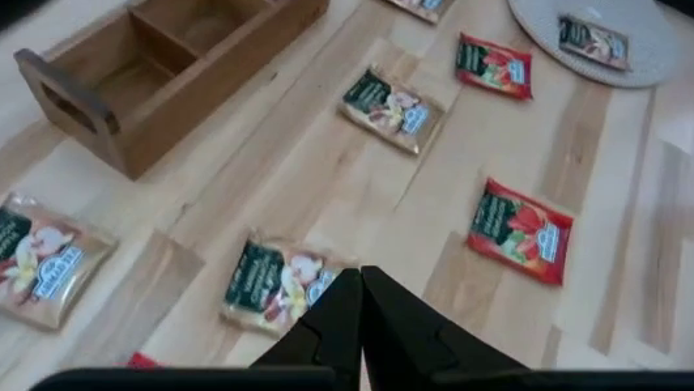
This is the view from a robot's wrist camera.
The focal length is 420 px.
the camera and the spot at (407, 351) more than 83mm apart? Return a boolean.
false
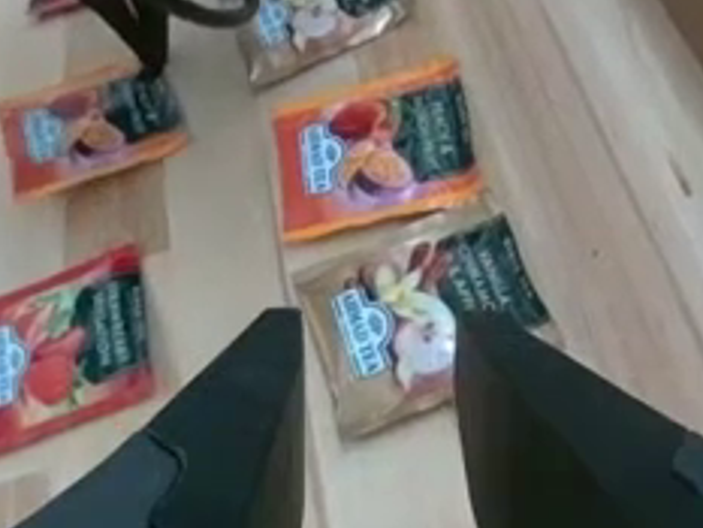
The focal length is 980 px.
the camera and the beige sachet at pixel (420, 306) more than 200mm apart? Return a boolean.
true
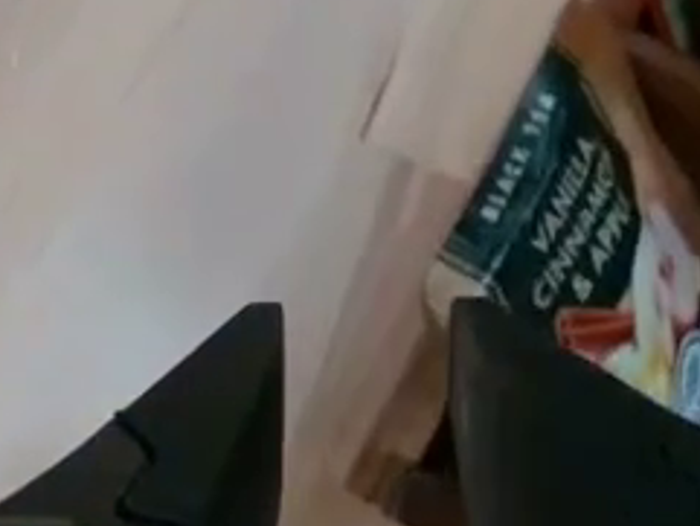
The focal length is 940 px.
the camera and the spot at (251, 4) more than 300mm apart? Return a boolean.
false
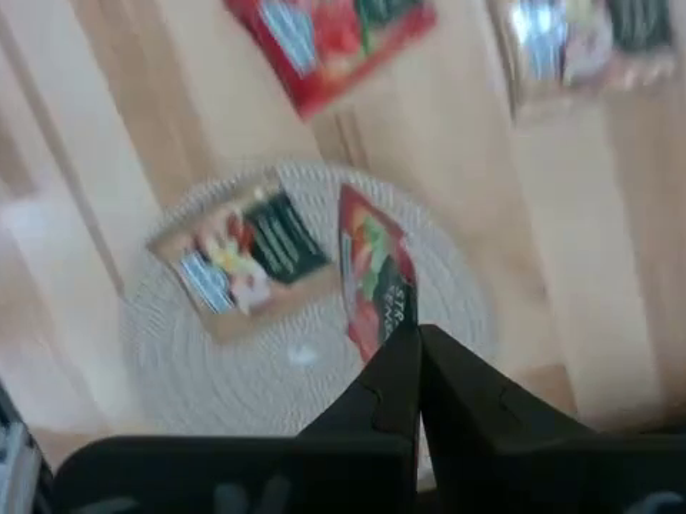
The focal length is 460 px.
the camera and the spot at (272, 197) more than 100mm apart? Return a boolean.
true
